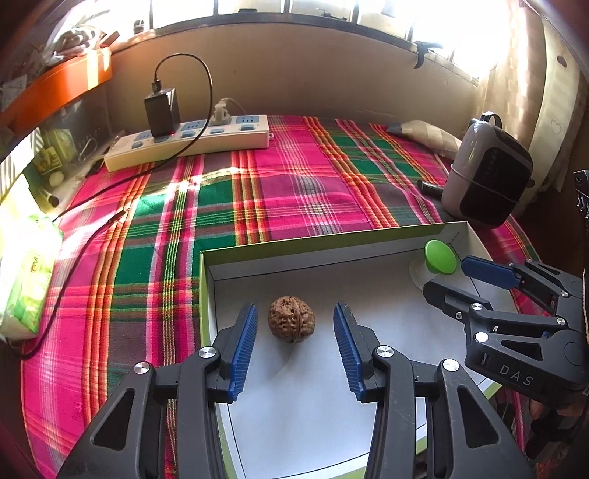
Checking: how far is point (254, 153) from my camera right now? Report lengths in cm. Approximately 27 centimeters.
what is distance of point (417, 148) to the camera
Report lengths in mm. 359 millimeters, roughly.
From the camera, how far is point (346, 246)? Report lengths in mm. It's 162 millimeters away.
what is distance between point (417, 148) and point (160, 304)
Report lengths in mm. My estimate is 462 millimeters.
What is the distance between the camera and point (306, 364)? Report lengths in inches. The depth is 5 inches.
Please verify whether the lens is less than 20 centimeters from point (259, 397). Yes.
